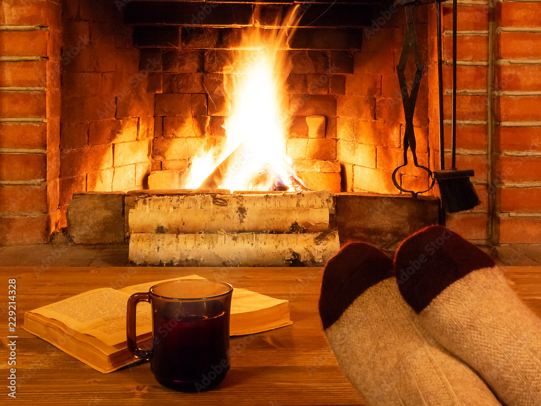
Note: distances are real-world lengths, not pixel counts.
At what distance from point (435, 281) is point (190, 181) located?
2.05m

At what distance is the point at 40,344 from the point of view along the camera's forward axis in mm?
652

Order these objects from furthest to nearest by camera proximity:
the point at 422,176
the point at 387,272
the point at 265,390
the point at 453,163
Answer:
1. the point at 422,176
2. the point at 453,163
3. the point at 387,272
4. the point at 265,390

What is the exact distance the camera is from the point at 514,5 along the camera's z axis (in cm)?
175

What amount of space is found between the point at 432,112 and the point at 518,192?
1.25ft

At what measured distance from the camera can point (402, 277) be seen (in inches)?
24.6

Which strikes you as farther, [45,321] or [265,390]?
[45,321]

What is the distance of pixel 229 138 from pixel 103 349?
6.58ft

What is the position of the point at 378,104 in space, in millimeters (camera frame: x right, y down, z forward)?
(443, -403, 2357)

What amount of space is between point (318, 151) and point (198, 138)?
54 centimetres

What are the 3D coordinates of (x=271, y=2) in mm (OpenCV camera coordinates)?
(3, -737, 2123)

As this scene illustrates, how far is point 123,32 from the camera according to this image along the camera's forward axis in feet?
7.70

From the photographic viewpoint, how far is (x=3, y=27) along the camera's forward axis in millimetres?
1769

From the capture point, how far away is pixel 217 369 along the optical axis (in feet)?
1.85

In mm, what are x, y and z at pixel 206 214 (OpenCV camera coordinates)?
(-173, 32, 1574)

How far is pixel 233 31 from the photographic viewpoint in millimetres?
2451

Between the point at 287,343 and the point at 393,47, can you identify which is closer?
the point at 287,343

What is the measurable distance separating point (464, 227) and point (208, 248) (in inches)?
33.2

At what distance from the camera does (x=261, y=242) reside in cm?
154

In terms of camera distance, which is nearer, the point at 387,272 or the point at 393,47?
the point at 387,272

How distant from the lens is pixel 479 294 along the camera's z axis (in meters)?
0.60

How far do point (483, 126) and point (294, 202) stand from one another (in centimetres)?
69

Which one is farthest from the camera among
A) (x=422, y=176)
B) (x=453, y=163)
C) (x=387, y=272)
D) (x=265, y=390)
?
(x=422, y=176)
